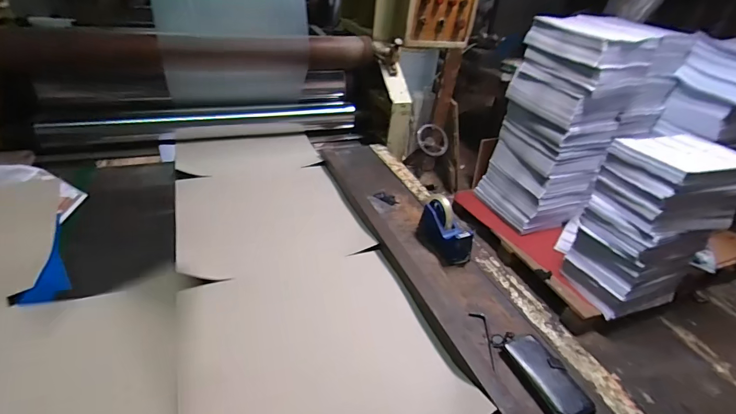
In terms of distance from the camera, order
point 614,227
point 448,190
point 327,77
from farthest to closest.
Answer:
point 448,190
point 614,227
point 327,77

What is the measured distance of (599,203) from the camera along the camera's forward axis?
1.744 meters

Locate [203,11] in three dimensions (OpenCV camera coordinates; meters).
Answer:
(-0.496, -0.590, 1.148)

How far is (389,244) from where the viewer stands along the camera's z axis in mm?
883

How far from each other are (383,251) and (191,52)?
2.794 ft

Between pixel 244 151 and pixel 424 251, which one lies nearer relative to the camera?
pixel 424 251

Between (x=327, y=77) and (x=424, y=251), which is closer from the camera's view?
(x=424, y=251)

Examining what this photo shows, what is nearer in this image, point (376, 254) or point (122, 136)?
point (376, 254)

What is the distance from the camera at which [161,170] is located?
3.736 feet

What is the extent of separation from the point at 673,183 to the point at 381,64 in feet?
4.044

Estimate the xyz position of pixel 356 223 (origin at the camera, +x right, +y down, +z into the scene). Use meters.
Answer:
(-0.029, 0.043, 0.992)

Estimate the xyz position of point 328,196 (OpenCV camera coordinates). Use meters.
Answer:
(-0.115, -0.031, 1.111)

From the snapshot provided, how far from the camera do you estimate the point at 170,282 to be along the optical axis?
1.768 ft

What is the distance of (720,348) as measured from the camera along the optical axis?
187.9 cm

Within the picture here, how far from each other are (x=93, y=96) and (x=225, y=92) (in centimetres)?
38.6

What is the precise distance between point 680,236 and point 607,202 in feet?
1.121

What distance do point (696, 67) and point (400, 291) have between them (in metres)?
2.202

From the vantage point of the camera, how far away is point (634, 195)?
1.596 metres

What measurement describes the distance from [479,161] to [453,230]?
1.987m

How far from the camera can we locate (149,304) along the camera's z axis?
504 millimetres

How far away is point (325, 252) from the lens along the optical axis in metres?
0.927

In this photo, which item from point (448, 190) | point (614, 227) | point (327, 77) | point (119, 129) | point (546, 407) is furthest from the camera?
point (448, 190)

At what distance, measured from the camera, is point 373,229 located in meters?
0.950
